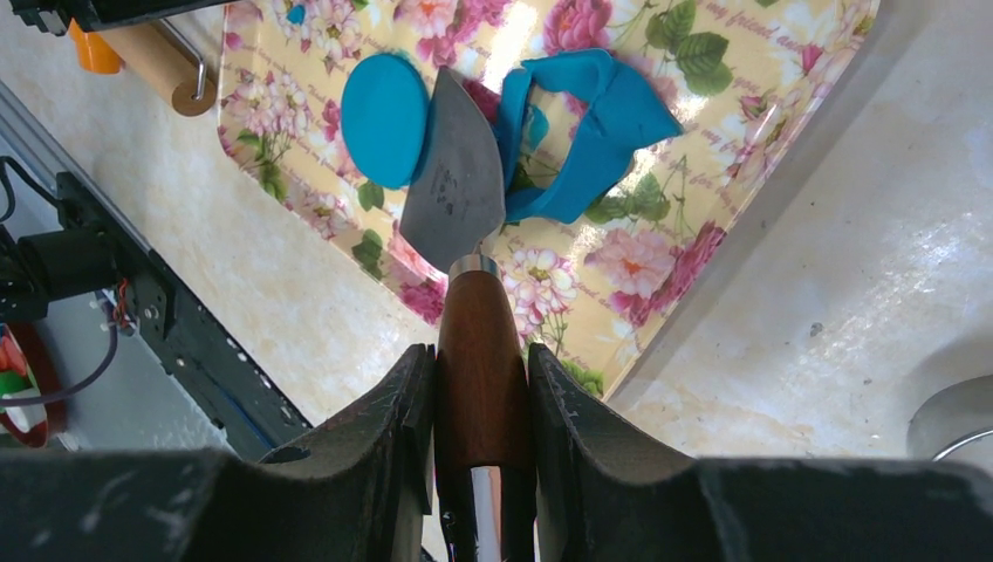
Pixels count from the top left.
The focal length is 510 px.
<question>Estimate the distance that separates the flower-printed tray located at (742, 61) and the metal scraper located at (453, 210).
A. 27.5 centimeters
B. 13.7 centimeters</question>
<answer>B</answer>
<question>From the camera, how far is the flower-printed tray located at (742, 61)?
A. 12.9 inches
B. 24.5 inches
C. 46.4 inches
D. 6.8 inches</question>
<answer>D</answer>
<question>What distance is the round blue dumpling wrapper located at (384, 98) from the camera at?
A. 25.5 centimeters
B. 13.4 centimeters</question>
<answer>A</answer>
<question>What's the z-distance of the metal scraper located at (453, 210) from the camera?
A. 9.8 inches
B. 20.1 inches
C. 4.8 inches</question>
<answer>A</answer>
